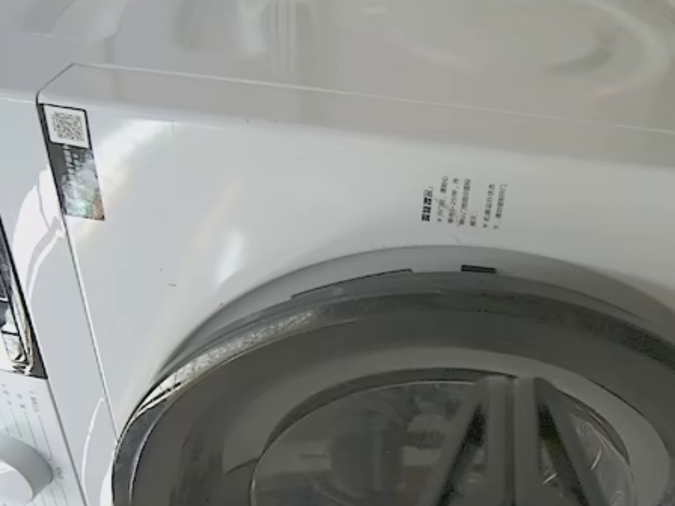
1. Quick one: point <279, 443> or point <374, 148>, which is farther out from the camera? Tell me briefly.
Of point <374, 148> and point <279, 443>, the one sitting further away is point <279, 443>.
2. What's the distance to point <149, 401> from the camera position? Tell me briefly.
Seen from the camera, point <149, 401> lies at a depth of 489 mm.
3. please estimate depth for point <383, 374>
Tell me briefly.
The camera sees point <383, 374> at a depth of 463 mm.
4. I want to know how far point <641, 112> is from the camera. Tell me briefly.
In camera coordinates, point <641, 112> has a depth of 459 mm.
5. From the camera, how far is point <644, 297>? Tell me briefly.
Point <644, 297> appears at a camera distance of 424 mm.
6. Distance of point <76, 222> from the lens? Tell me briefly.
In camera coordinates, point <76, 222> has a depth of 469 mm.
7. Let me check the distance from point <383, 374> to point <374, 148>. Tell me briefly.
Point <383, 374> and point <374, 148> are 141 mm apart.
